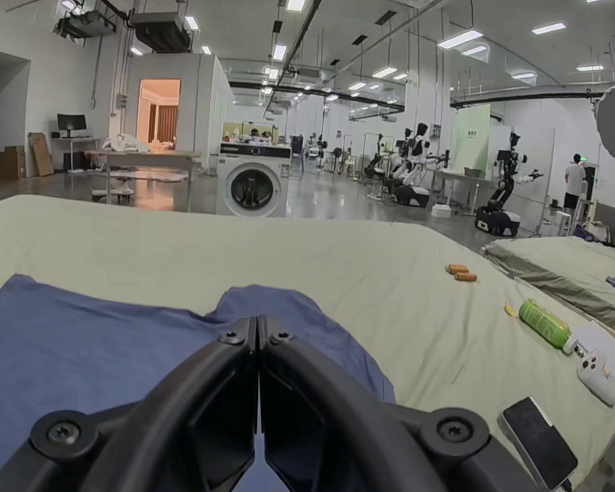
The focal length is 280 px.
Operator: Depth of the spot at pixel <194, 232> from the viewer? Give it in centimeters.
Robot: The camera is 84.1 centimeters from the spot at pixel <194, 232>.
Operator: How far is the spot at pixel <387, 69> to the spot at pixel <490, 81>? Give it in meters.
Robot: Looks like 4.875 meters.
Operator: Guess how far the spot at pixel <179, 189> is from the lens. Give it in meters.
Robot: Somewhere near 4.432 meters.
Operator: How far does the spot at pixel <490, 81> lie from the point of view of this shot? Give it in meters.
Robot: Roughly 7.892 meters from the viewpoint.
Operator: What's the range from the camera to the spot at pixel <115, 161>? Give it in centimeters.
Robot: It's about 181.4 centimeters away.
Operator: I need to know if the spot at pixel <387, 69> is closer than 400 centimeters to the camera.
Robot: no
